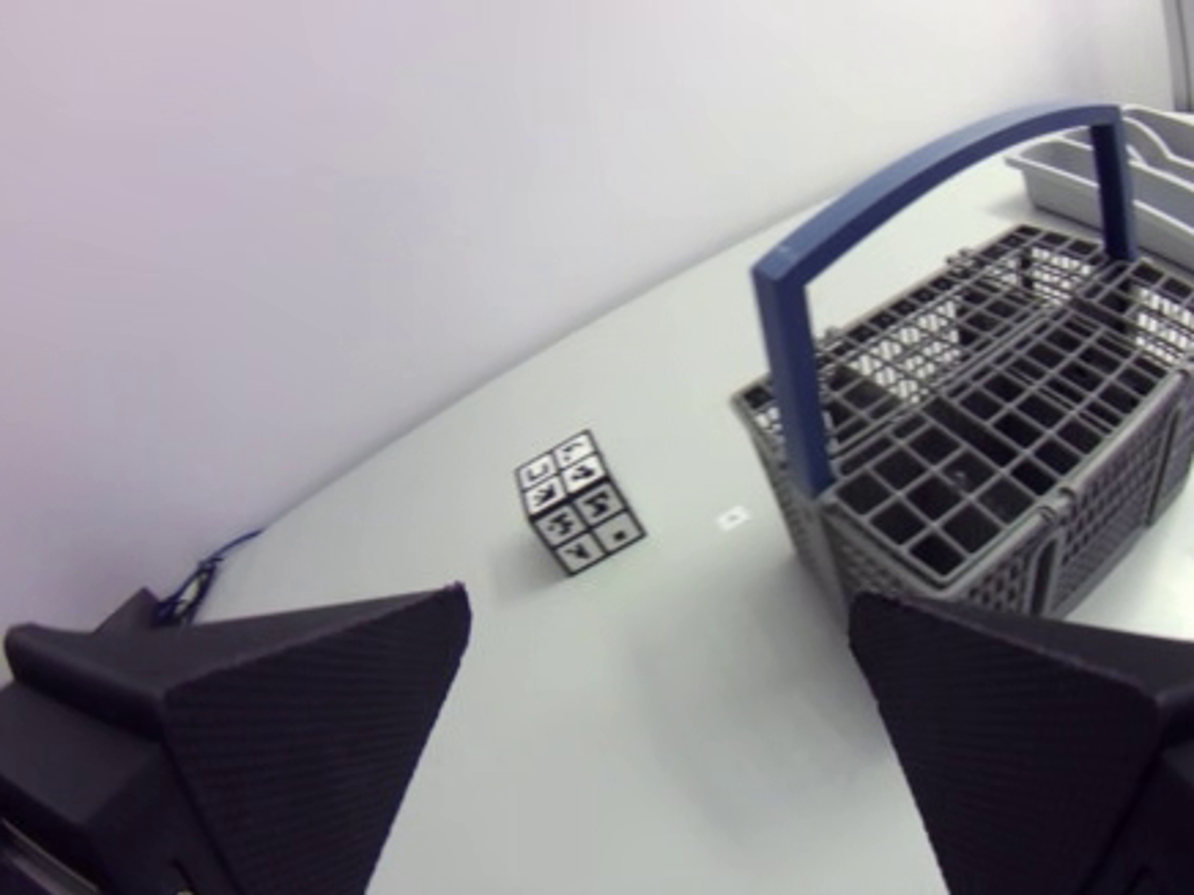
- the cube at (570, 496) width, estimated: 57 millimeters
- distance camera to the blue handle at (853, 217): 176 millimeters
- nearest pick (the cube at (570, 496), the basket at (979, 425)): the basket
